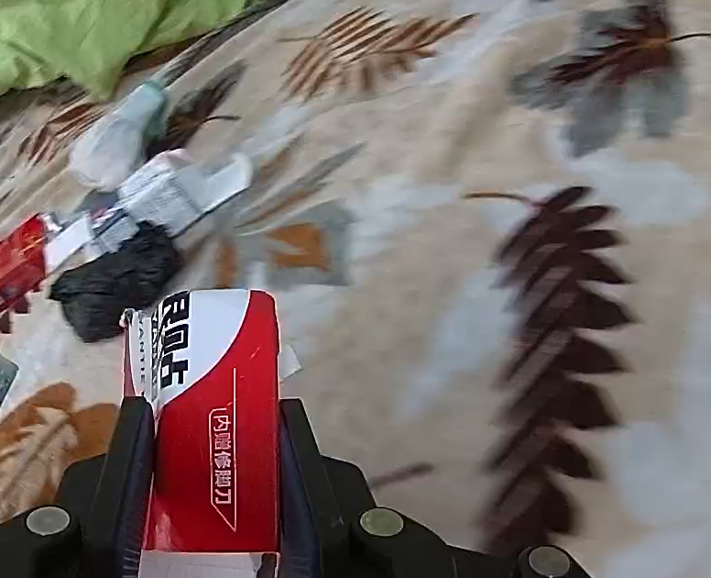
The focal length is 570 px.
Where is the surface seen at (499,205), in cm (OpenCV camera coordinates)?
(7.1, -3.9, 26.6)

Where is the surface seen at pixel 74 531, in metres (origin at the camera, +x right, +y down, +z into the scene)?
(-0.038, 0.036, 0.068)

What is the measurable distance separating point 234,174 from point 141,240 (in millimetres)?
82

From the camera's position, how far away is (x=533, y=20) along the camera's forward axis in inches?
13.67

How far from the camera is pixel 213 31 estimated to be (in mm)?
551

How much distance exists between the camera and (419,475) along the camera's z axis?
19.7 cm

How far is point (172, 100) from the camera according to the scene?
0.480 metres

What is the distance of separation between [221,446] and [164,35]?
0.573 meters

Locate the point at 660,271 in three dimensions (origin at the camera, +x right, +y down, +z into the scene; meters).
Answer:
(0.127, -0.006, 0.207)

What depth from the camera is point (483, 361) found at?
0.217m

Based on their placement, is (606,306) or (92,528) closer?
(92,528)

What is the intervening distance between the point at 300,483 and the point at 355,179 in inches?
9.81

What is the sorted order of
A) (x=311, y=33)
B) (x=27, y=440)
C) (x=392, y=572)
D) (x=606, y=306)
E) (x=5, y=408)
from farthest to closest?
(x=311, y=33) > (x=5, y=408) > (x=27, y=440) > (x=606, y=306) > (x=392, y=572)

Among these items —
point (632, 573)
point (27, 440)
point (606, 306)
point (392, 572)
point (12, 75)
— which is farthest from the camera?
point (12, 75)

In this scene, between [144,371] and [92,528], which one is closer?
[92,528]

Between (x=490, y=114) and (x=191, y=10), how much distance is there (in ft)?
1.346

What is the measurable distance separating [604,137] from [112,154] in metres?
0.335

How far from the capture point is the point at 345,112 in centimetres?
36.4

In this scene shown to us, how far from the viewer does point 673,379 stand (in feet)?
0.586

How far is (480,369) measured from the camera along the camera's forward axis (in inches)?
8.47

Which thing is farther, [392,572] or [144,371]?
[144,371]

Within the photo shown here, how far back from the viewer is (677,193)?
22.5 centimetres

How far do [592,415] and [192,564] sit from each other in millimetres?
143
